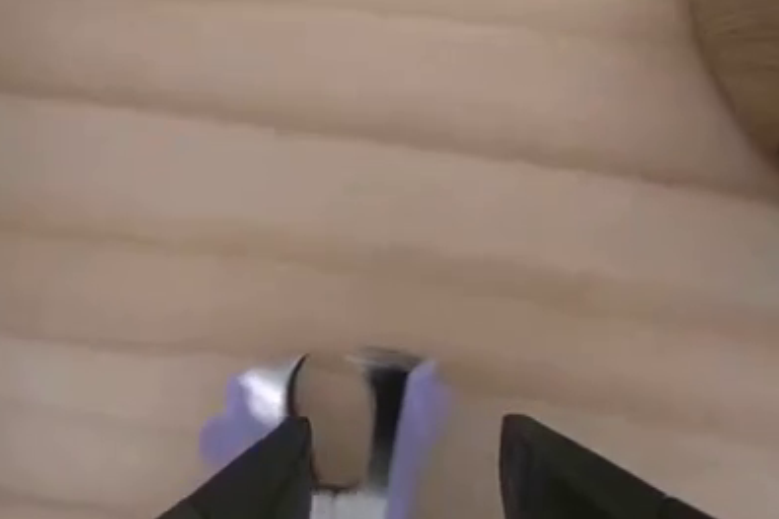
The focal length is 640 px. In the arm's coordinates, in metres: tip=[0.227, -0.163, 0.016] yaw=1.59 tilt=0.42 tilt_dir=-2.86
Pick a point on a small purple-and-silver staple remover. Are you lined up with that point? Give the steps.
Small purple-and-silver staple remover: at (342, 468)
Spot straight below the gripper: (417, 429)
Error right in the image ≈ -0.016 m
Error up in the image ≈ -0.009 m
Image right, in the arm's axes = (cos(yaw), sin(yaw)) = (cos(1.59), sin(1.59)) = (-0.019, 1.000)
Image up, in the arm's axes = (-sin(yaw), cos(yaw)) = (-1.000, -0.019)
Move = error right * image right + error up * image up = -0.016 * (-0.019, 1.000) + (-0.009) * (-1.000, -0.019) = (0.009, -0.016) m
Goal = tip + move = (0.227, -0.163) + (0.009, -0.016) = (0.236, -0.179) m
Distance to move = sqrt(0.009^2 + (-0.016)^2) = 0.018 m
Lined up (within 0.02 m)? 0.018 < 0.02, so yes
